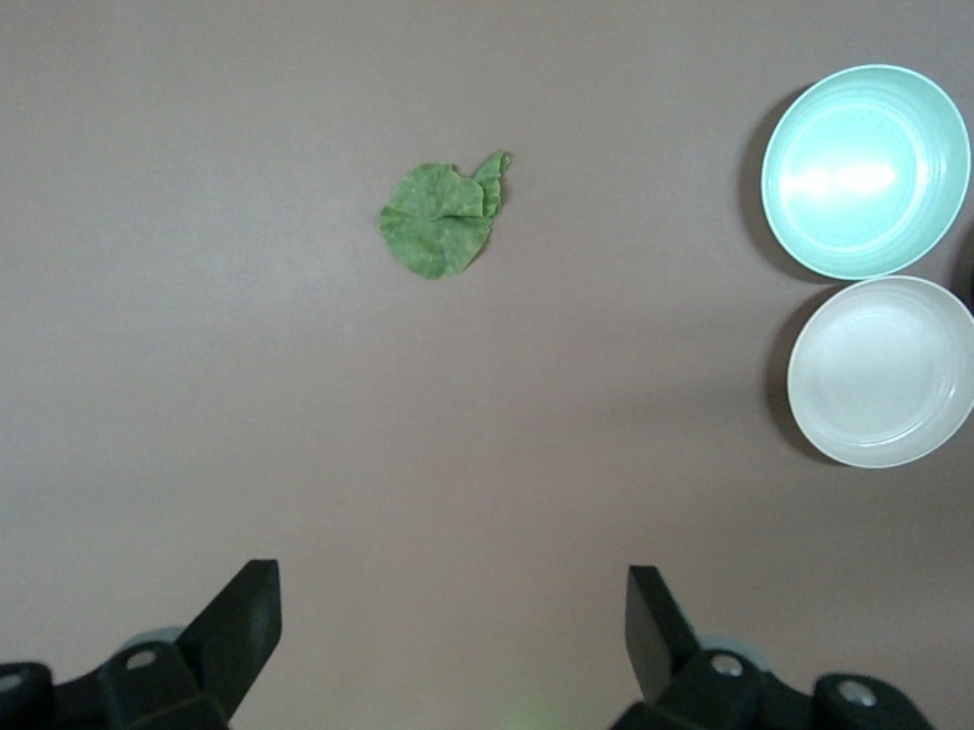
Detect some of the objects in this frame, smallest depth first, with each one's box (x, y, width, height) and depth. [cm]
1. mint green bowl: [762, 65, 209, 215], 57.7 cm
2. green leaf: [379, 151, 131, 129], 59.1 cm
3. white bowl: [788, 275, 186, 193], 60.8 cm

